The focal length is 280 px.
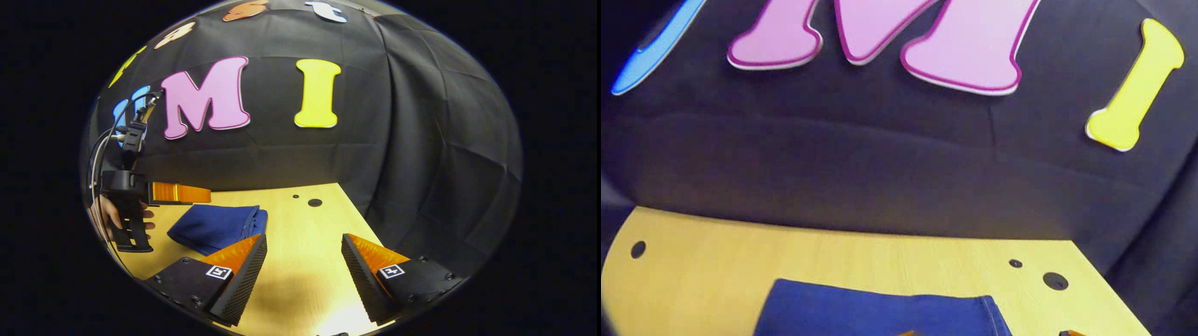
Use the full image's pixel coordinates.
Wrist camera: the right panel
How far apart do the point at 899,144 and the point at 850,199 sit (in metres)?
0.12

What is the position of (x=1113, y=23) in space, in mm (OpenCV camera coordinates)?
(226, -222, 219)

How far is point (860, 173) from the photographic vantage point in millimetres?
368

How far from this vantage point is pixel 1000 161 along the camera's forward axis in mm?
359

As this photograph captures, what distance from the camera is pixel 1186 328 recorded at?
0.22 metres

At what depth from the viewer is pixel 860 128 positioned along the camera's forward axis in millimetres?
323

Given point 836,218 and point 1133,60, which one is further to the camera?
point 836,218

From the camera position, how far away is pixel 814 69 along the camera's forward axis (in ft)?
0.90

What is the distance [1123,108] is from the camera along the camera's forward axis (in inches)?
10.96

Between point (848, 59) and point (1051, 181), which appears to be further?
point (1051, 181)

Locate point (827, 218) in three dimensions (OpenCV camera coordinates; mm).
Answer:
(-118, 83, 426)

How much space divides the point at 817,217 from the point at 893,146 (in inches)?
7.41

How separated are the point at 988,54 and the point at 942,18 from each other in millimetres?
69

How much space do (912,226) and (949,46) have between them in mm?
308

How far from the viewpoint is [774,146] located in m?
0.33

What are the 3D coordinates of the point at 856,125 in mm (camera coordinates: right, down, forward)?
(-53, -57, 320)

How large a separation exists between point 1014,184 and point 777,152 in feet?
1.11

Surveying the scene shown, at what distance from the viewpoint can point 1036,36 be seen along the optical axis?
0.25 meters

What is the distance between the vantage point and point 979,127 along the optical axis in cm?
32.5

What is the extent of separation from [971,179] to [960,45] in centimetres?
20.9

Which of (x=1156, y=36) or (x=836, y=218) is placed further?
(x=836, y=218)
